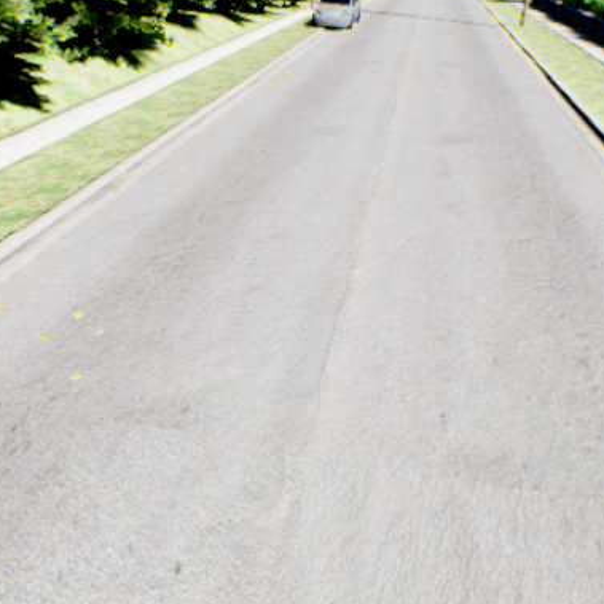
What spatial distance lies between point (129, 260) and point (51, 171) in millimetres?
3546

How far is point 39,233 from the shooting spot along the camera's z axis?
714cm

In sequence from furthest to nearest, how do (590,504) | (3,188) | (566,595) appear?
(3,188) → (590,504) → (566,595)

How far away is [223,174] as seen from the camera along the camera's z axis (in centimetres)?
875

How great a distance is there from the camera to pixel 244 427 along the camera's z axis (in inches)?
173

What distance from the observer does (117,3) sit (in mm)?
13758

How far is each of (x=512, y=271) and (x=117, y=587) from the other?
499cm

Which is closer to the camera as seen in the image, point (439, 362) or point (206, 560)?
point (206, 560)

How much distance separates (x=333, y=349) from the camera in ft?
16.7

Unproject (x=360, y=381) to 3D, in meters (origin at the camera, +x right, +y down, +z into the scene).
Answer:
(0.54, 0.68, 4.75)

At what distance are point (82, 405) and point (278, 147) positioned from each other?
6.69 metres

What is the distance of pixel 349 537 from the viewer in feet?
11.9

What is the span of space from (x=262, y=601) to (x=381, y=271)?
12.3 feet

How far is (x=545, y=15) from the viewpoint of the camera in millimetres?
27561

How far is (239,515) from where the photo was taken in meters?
3.79

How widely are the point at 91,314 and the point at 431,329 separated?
3.61m

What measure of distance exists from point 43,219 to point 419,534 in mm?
6362

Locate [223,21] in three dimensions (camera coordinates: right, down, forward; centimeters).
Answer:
(-378, -1356, 2293)

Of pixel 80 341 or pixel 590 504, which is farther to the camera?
pixel 80 341

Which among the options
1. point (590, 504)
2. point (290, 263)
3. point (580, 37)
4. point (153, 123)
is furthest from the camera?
point (580, 37)

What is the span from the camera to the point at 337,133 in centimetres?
1049

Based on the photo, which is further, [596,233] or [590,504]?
[596,233]

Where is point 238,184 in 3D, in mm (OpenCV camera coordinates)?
(-1067, -2026, 8403)
